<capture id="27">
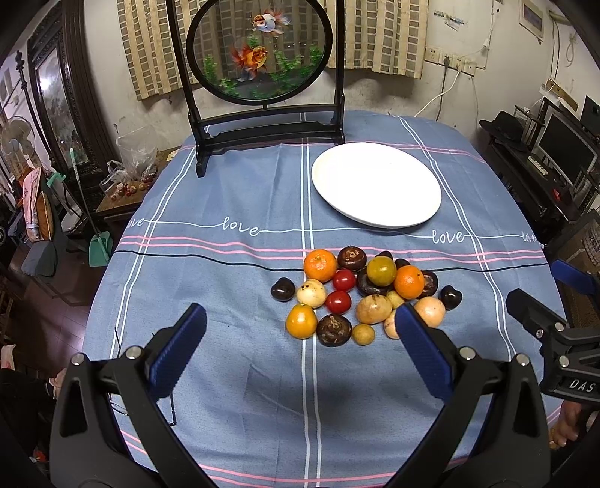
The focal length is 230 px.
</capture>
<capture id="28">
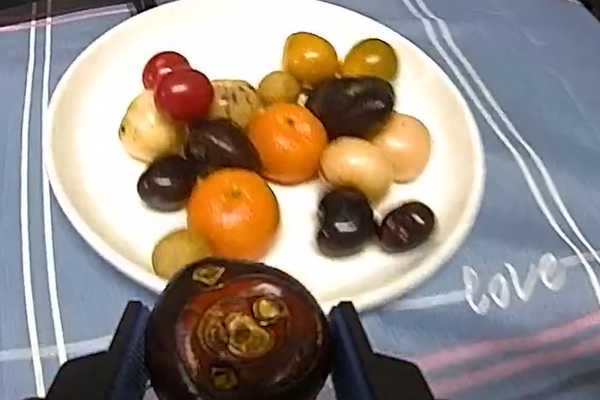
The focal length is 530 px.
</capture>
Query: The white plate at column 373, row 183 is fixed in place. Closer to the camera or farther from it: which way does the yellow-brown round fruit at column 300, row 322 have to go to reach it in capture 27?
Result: farther
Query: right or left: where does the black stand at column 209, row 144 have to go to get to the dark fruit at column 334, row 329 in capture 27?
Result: right
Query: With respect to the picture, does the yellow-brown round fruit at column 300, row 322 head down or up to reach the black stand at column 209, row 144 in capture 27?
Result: up
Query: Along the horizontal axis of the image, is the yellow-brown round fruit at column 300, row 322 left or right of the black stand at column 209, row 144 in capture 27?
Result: right
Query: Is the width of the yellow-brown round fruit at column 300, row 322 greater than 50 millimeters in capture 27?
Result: No
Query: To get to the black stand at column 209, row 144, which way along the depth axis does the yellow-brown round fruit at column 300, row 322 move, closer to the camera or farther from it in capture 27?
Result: farther
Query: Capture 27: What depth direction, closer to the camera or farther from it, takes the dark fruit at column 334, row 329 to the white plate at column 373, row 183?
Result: farther
